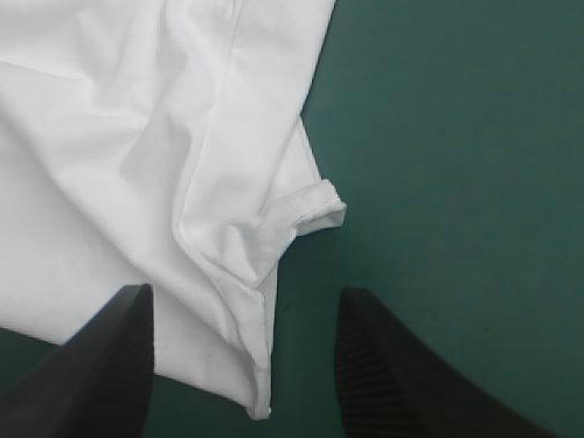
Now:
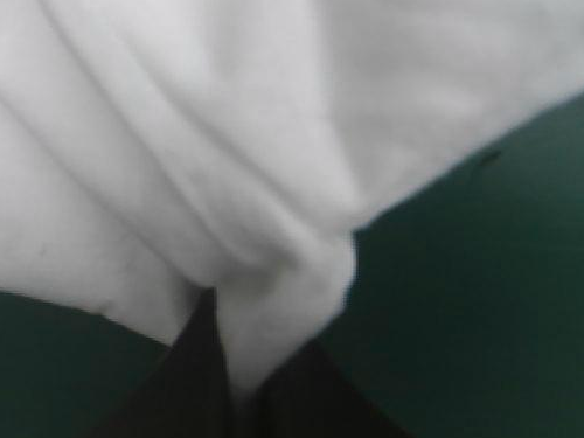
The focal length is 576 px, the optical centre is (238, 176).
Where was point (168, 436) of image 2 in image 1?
on the gripper
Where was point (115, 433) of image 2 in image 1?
on the gripper
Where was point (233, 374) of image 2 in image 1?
on the gripper
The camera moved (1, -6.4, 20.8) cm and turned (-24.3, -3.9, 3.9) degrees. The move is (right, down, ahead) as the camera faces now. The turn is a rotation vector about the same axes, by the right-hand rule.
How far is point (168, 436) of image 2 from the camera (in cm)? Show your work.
Match in image 1: it moves with the camera, so can't triangulate
Depth ≈ 6.8 cm
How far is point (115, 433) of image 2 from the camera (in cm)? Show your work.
Match in image 1: it moves with the camera, so can't triangulate
Depth ≈ 6.8 cm
